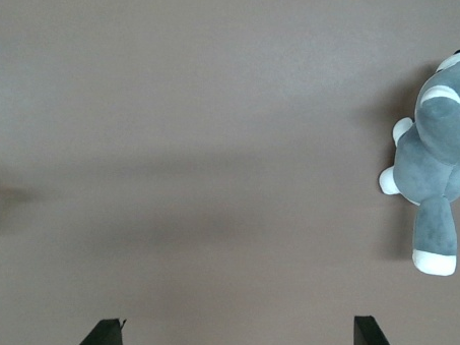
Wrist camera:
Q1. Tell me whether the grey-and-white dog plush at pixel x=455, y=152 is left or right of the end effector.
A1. right

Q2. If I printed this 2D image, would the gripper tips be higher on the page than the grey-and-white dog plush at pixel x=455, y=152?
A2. no

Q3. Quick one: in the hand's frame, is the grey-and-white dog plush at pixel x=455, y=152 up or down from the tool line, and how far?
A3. 5.8 cm up

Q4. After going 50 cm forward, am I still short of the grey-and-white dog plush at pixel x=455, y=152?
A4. no

